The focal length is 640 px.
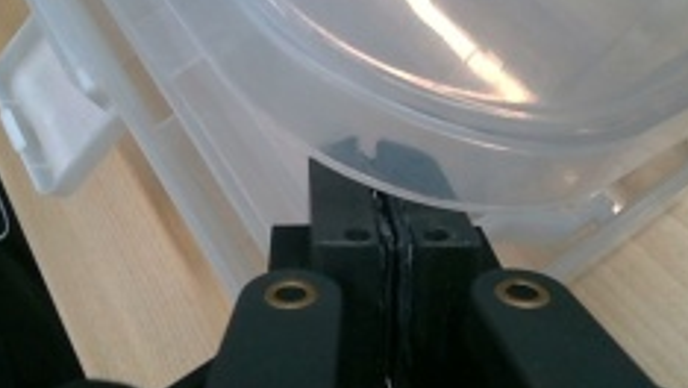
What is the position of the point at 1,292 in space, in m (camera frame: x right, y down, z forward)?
(-0.179, 0.051, 0.329)

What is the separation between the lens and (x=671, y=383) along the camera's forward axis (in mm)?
237

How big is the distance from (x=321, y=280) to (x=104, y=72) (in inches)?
6.07

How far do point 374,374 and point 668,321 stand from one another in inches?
7.87

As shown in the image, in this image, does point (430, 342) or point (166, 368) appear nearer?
point (430, 342)

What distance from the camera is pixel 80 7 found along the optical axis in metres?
0.214

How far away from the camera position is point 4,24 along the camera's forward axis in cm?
34.9

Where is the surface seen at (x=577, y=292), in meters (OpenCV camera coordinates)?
(0.089, 0.037, 0.252)

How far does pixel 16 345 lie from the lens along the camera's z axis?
0.310m

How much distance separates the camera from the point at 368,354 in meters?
0.083

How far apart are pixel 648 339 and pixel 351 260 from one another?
201 mm

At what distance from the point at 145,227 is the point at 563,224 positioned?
18.0 cm

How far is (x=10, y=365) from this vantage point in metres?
0.300

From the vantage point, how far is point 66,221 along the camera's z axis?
296 mm

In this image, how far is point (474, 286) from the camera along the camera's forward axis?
2.91 inches

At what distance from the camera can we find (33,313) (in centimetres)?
32.9

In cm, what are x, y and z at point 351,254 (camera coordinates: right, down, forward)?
(0.1, 0.7, 8.1)

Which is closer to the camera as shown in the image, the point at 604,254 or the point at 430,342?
the point at 430,342

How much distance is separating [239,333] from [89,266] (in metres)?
0.243

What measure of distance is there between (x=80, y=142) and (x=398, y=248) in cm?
17.1
